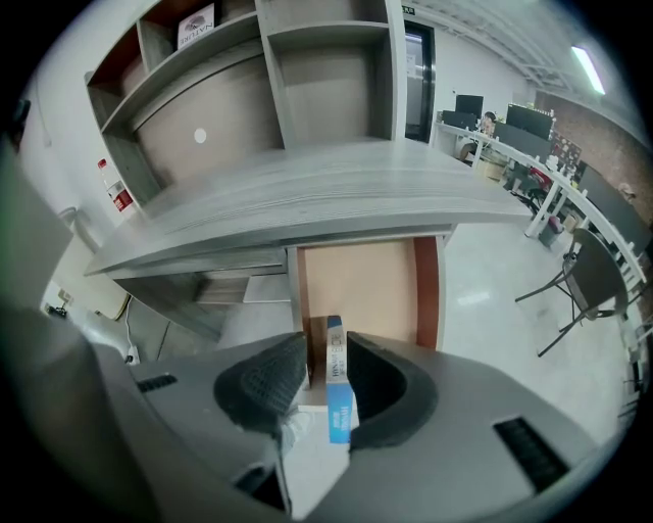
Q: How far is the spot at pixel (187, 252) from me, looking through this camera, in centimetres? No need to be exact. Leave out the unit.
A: 11
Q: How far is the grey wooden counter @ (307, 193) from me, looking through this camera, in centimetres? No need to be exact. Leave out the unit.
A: 13
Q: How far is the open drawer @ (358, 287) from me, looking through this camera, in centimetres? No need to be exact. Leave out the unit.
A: 22
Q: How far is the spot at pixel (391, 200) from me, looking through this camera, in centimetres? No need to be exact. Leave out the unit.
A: 11
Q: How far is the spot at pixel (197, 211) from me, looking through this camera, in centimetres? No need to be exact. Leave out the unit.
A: 15
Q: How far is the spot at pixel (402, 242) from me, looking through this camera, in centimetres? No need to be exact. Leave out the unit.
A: 22
